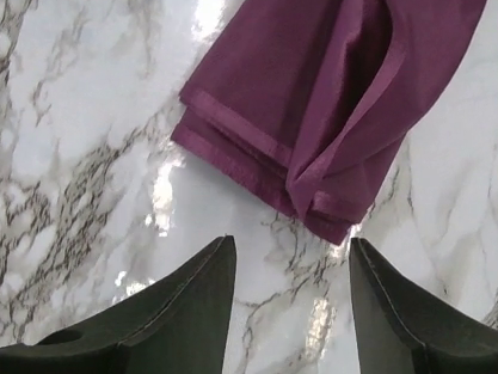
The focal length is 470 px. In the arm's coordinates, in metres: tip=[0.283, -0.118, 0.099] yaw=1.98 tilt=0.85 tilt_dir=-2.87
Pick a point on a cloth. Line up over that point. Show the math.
Cloth: pixel (346, 42)
Spot straight below the gripper: (271, 222)
Error right in the picture ~ 0.031 m
Error up in the picture ~ 0.080 m
Picture right, in the arm's axes = (cos(yaw), sin(yaw)) = (cos(1.98), sin(1.98)) = (-0.398, 0.917)
Picture up, in the arm's axes = (-sin(yaw), cos(yaw)) = (-0.917, -0.398)
Move = error right * picture right + error up * picture up = 0.031 * (-0.398, 0.917) + 0.080 * (-0.917, -0.398) = (-0.086, -0.003) m
Goal = tip + move = (0.283, -0.118) + (-0.086, -0.003) = (0.197, -0.121) m
Length of the move = sqrt((-0.086)**2 + (-0.003)**2) = 0.086 m
Lined up to begin with (within 0.02 m)? 0.086 >= 0.02, so no
